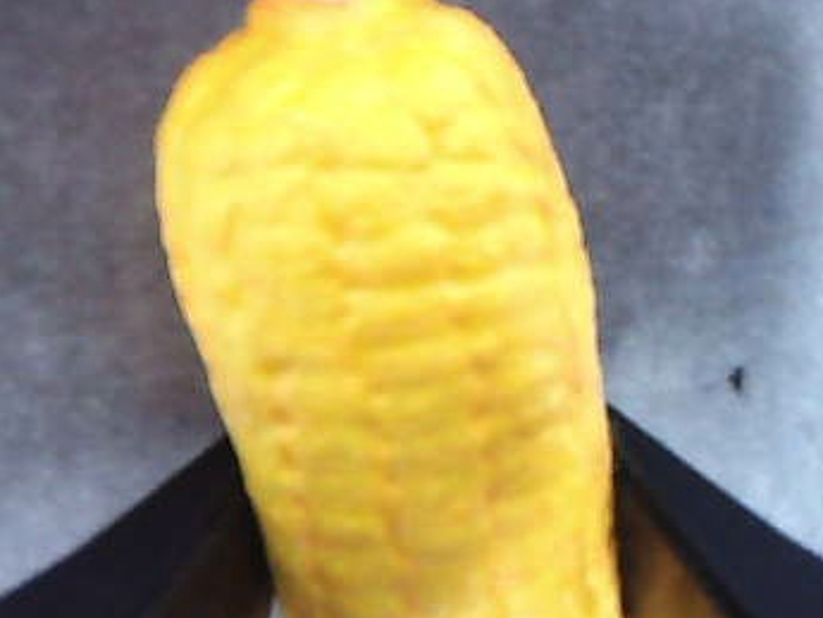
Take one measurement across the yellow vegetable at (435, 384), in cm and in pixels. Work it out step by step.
True span ≈ 3.8 cm
Opposite edges: (229, 431), (597, 349)
Apparent span = √((597 - 229)² + (431 - 349)²) = 377 px
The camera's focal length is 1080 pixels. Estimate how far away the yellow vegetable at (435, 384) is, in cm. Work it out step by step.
Depth = focal length · true span / apparent span = 1080 · 3.8 / 377 = 10.9 cm
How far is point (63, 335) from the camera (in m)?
0.131
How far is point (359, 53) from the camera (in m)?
0.099
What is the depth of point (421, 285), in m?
0.099
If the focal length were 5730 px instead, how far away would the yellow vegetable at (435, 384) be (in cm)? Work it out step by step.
Depth = focal length · true span / apparent span = 5730 · 3.8 / 377 = 57.8 cm
